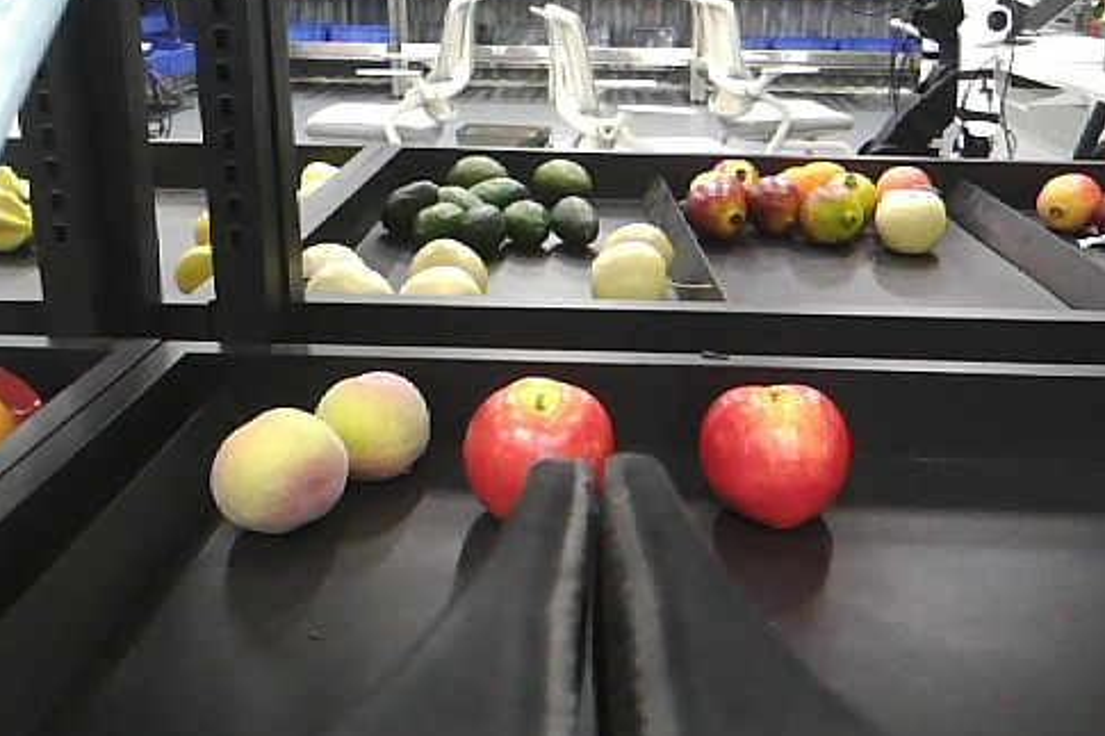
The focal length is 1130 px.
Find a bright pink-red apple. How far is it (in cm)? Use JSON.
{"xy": [773, 440], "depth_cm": 70.0}
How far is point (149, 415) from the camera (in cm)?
76.0
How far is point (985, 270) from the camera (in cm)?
131.4
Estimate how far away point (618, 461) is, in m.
0.125
